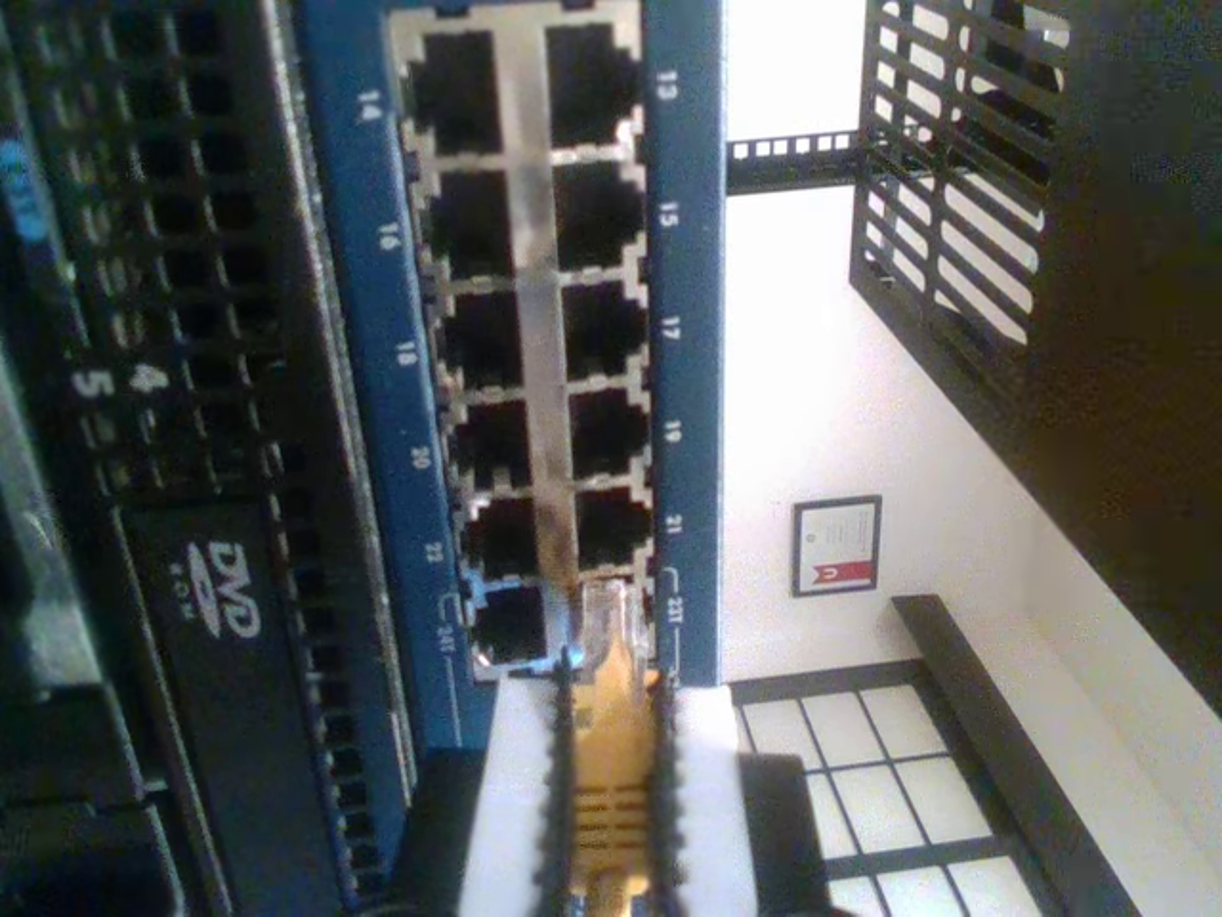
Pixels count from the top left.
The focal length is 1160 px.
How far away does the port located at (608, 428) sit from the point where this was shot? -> About 15.0 cm.
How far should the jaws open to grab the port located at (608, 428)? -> Close to 1.0 cm.
